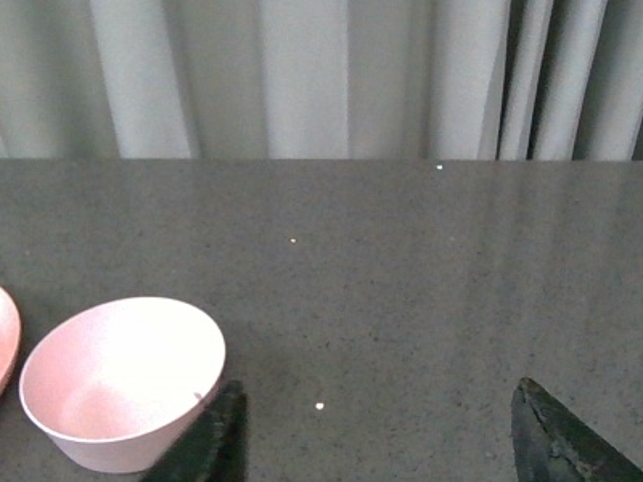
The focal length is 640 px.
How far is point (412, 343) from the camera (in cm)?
46.2
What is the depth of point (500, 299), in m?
0.51
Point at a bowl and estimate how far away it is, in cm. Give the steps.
Pixel: (124, 375)
Opposite edges: (57, 446), (187, 304)
Apparent size = √((187 − 57)² + (446 − 304)²) = 193 px
Real size ≈ 12.1 cm
Depth = focal length × real size / apparent size = 640 × 12.1 / 193 = 40.1 cm
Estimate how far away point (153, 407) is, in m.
0.41
